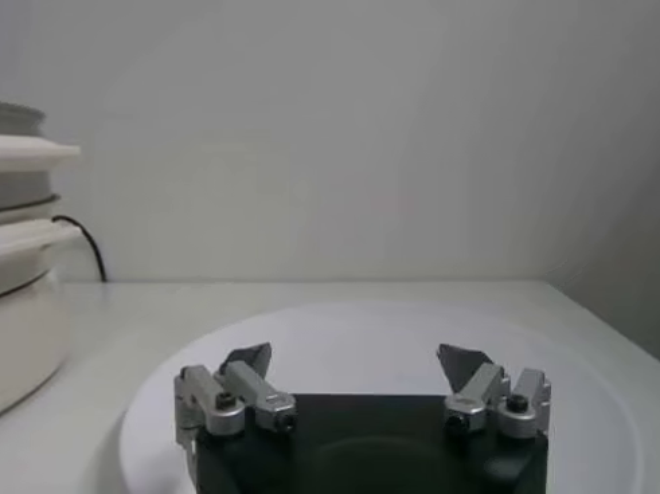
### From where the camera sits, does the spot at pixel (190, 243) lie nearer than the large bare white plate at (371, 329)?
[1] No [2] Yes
[1] No

